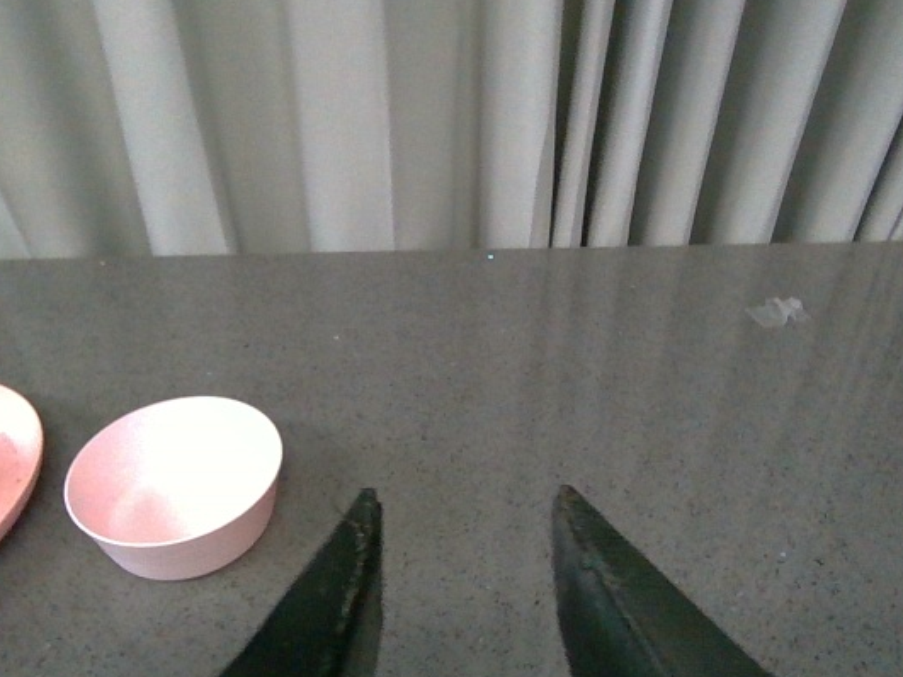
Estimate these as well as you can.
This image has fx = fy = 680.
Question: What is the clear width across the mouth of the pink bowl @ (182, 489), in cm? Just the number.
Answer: 11.3

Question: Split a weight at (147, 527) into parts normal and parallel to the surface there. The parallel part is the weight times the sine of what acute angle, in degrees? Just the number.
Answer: 3

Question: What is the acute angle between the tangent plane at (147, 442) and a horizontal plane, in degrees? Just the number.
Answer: 65

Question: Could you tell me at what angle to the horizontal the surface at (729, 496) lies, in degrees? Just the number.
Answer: 0

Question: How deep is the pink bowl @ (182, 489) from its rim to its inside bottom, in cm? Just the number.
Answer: 3.9

